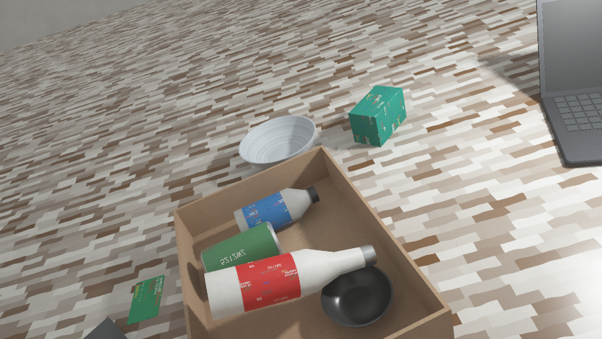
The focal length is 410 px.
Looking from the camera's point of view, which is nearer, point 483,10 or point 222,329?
point 222,329

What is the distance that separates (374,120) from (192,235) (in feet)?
1.361

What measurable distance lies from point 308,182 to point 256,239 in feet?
0.670

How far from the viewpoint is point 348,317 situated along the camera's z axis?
562 millimetres

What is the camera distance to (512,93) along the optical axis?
870mm

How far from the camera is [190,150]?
41.84 inches

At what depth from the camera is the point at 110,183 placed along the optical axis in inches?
41.02

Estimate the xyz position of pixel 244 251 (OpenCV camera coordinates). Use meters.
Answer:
(-0.087, 0.127, 0.638)

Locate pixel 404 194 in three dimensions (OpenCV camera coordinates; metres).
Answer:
(0.182, 0.044, 0.725)

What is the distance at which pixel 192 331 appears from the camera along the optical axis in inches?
21.26

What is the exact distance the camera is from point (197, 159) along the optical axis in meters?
1.015

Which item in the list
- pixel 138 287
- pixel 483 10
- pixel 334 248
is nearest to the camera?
pixel 334 248

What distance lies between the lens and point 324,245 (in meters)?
0.680

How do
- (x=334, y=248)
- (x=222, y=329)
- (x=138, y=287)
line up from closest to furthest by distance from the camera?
(x=222, y=329) → (x=334, y=248) → (x=138, y=287)

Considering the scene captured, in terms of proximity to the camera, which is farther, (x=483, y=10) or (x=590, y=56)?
(x=483, y=10)

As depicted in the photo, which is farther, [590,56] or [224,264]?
[590,56]

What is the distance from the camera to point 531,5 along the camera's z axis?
1.171 meters

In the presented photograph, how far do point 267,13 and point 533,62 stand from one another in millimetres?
1209

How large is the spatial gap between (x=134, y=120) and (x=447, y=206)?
102.5 cm

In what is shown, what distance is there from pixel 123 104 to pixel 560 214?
1343 mm

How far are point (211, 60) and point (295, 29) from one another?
33.9 centimetres

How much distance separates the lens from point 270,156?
3.052ft

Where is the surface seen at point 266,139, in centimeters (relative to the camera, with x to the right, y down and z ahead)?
(-8.0, -6.9, 95.9)
